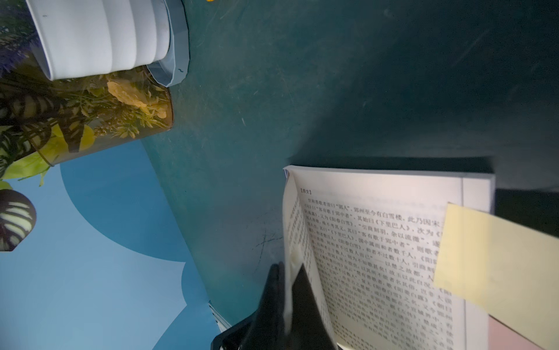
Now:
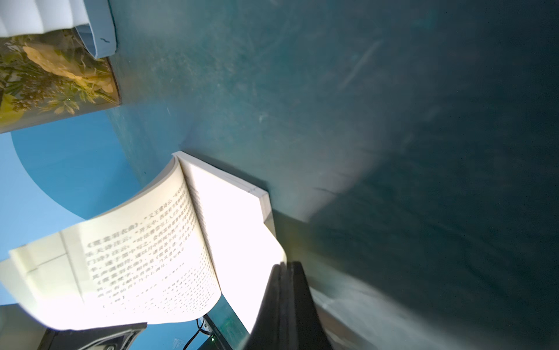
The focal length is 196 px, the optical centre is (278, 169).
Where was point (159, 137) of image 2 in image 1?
[221, 149]
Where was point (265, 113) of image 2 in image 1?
[370, 99]
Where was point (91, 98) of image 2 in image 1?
[150, 123]
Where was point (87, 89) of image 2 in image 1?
[148, 115]
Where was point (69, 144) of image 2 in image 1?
[107, 172]
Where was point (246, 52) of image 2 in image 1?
[356, 55]
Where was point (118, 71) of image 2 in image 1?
[179, 97]
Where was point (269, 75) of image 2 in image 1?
[380, 68]
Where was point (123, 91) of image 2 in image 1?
[179, 114]
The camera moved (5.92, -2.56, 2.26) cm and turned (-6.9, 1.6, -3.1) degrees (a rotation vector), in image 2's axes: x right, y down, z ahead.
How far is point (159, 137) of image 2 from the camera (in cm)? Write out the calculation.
Same point in image 1: (221, 149)
Lens distortion: small
Corrected for the turn = (221, 149) rotated by (6.9, -1.6, 3.1) degrees = (216, 121)
Shift in x = 216 - 159 = 57 px
Pixels from centre = 216 - 278 = -62 px
Depth = (focal length × move right - pixels from centre × move ahead) / shift = (196 × 5.92 - (-62) × 2.26) / 57 = (1160.32 - (-140.12)) / 57 = 1300.44 / 57 = 22.8 cm
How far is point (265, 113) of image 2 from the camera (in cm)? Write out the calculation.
Same point in image 1: (370, 99)
Lens distortion: small
Corrected for the turn = (370, 99) rotated by (6.9, -1.6, 3.1) degrees = (372, 77)
Shift in x = 372 - 265 = 107 px
Pixels from centre = 372 - 278 = 94 px
Depth = (focal length × move right - pixels from centre × move ahead) / shift = (196 × 5.92 - 94 × 2.26) / 107 = (1160.32 - 212.44) / 107 = 947.88 / 107 = 8.9 cm
